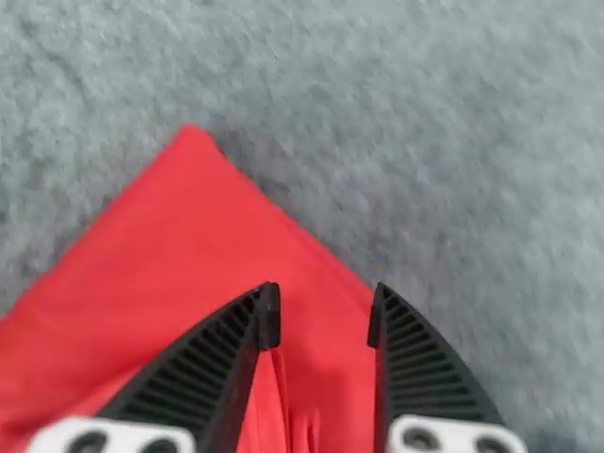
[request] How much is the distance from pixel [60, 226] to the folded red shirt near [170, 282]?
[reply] about 5.3 cm
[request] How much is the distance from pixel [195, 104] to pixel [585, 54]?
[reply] about 20.1 cm
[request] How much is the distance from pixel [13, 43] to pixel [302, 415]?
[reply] about 20.3 cm
